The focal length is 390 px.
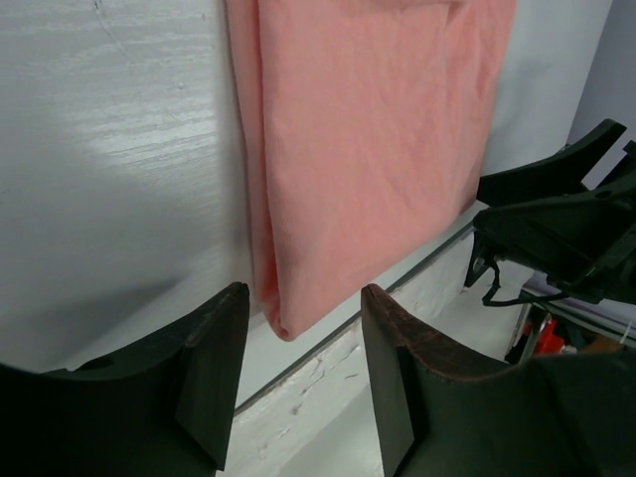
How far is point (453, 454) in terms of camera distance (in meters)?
0.057

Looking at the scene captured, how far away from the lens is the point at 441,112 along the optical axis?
0.214 metres

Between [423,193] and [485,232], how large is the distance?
88 millimetres

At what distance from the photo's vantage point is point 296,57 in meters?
0.137

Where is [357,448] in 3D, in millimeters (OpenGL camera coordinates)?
(37, -208, -393)

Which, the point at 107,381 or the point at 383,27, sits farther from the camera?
the point at 383,27

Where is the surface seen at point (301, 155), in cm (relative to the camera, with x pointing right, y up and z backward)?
(-0.8, 3.5, -15.4)

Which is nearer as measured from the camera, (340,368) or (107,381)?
(107,381)

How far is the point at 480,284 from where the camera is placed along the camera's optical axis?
520 mm

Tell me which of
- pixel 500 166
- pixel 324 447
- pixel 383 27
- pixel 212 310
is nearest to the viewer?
pixel 212 310

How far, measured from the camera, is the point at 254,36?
13.0cm

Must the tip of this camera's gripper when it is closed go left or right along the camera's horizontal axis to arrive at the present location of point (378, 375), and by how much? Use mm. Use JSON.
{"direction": "right", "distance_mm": 22}

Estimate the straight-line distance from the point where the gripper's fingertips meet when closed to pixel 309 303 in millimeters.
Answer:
32

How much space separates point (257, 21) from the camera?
12.8cm

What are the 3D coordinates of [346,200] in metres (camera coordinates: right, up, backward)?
(0.012, 0.020, -0.182)

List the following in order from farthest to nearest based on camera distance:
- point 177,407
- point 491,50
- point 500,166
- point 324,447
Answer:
point 500,166, point 324,447, point 491,50, point 177,407

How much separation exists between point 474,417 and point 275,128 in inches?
4.66

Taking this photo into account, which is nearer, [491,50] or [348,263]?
[348,263]

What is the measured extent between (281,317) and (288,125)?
8.4 cm

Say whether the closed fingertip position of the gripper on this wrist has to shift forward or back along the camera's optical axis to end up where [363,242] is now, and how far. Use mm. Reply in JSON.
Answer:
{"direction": "forward", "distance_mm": 49}

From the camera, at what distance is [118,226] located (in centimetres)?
12.6

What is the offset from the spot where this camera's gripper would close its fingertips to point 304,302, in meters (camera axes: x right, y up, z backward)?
(-0.002, -0.010, -0.028)

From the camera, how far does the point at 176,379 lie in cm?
7.3

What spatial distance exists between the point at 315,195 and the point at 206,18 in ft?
0.247

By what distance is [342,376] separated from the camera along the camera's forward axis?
0.293m

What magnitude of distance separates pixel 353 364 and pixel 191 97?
0.764 ft

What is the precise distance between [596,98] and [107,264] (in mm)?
741
